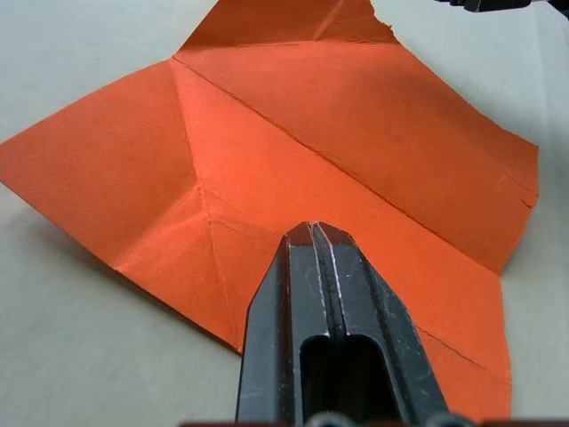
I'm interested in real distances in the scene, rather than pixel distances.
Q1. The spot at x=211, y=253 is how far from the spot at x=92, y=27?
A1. Best guess: 8.6cm.

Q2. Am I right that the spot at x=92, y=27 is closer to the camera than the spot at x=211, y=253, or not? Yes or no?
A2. no

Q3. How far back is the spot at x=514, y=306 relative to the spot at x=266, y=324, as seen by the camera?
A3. Just about 5.4cm.

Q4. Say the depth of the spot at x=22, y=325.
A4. Approximately 7.6cm.

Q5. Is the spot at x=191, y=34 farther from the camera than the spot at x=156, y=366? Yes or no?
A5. yes

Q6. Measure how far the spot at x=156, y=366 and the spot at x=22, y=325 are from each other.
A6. I get 3.0cm.

